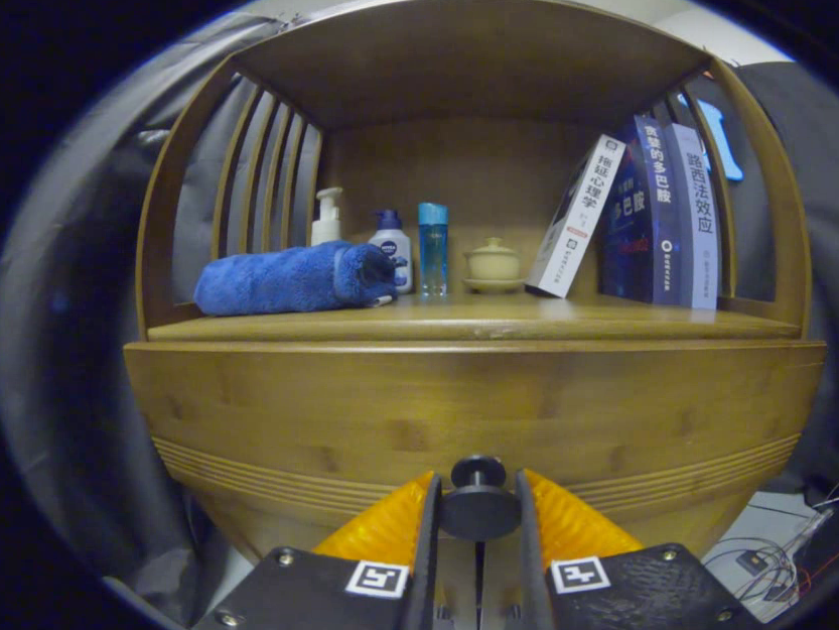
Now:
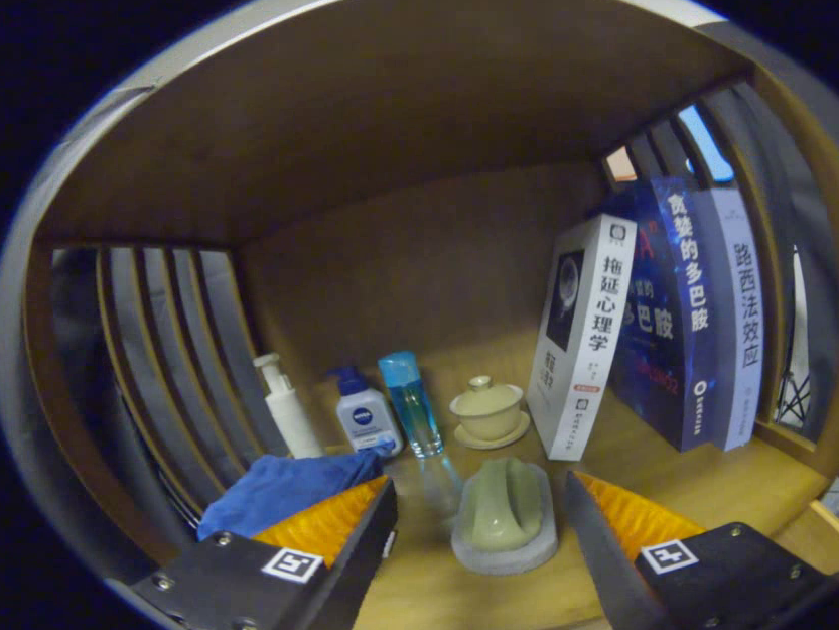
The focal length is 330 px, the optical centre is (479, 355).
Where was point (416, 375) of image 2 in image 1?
[444, 221]
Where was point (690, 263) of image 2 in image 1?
[657, 161]
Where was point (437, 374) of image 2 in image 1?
[456, 247]
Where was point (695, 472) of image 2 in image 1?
[661, 306]
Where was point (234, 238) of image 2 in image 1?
[332, 123]
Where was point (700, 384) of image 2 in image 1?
[666, 242]
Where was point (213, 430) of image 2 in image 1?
[262, 225]
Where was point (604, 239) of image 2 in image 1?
[601, 146]
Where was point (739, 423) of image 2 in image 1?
[703, 284]
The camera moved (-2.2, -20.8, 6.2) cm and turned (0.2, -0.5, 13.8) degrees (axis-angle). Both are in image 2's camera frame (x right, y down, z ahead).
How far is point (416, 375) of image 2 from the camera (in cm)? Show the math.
Same point in image 1: (444, 221)
Lens distortion: too large to triangulate
Depth ~ 34.6 cm
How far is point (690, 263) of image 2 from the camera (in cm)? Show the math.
Same point in image 1: (657, 161)
Lens distortion: too large to triangulate
Depth ~ 20.1 cm
